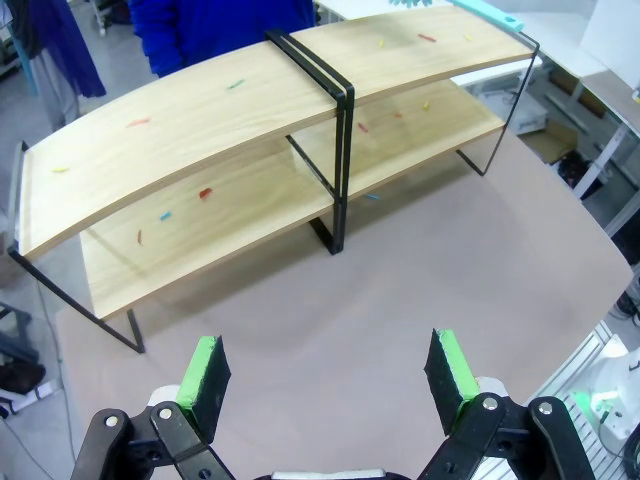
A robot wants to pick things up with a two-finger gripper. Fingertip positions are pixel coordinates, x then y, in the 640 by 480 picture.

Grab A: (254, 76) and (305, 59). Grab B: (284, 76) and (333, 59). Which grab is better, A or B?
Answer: B

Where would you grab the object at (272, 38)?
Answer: [[282, 73], [333, 59]]

